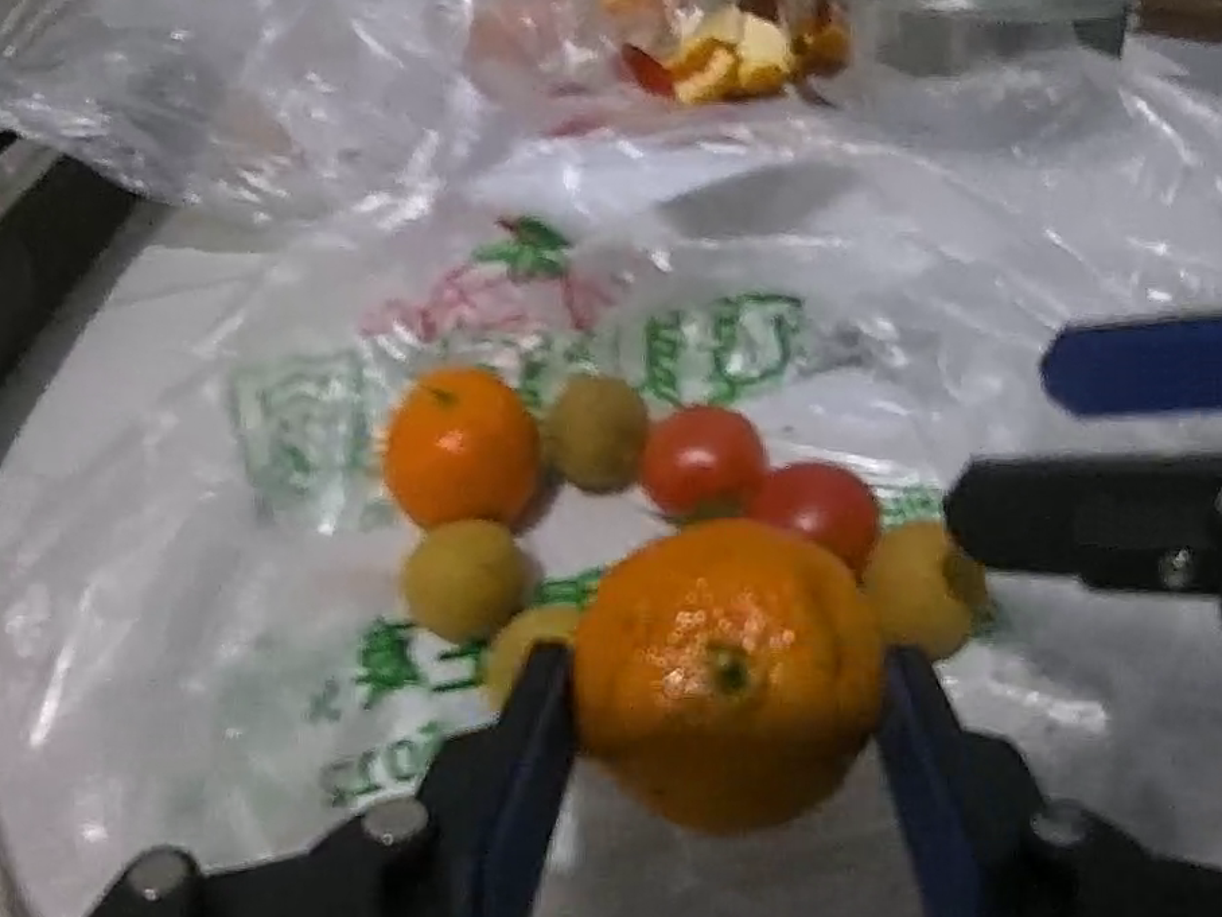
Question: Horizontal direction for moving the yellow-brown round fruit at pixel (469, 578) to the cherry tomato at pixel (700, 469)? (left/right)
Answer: Right

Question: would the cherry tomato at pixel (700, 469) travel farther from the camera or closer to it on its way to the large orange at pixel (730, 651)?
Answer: Closer

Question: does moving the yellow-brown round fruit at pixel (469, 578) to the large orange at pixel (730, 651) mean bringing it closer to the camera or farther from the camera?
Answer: Closer

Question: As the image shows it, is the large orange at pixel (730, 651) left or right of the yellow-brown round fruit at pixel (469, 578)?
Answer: Right

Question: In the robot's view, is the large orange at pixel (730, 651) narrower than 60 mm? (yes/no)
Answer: Yes

